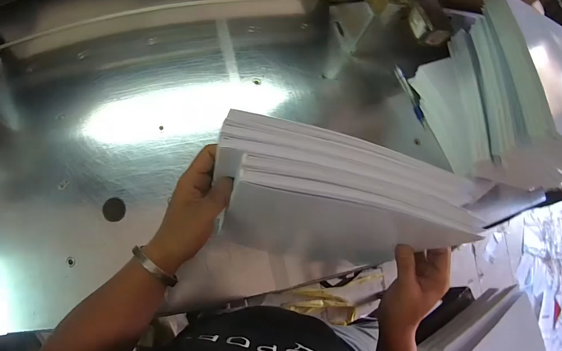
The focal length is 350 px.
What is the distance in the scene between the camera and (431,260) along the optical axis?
40.2 cm

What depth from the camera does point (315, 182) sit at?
0.898ft

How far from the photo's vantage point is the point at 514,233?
152.6 centimetres

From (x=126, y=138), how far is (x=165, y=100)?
3.83 inches

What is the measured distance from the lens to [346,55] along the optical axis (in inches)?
27.85

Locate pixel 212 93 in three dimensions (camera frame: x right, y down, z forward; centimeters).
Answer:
(-12.2, -14.9, 61.0)

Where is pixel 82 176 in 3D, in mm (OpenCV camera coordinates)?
(-335, 0, 521)

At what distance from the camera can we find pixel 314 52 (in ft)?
2.463

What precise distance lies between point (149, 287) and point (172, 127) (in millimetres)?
309

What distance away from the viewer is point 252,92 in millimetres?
625

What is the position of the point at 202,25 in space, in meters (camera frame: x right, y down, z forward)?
(-0.153, -0.305, 0.643)

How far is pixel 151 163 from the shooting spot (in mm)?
559

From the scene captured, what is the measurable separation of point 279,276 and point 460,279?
1.246 meters

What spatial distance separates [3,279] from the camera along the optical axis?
0.429 m

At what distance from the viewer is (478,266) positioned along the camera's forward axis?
1447mm
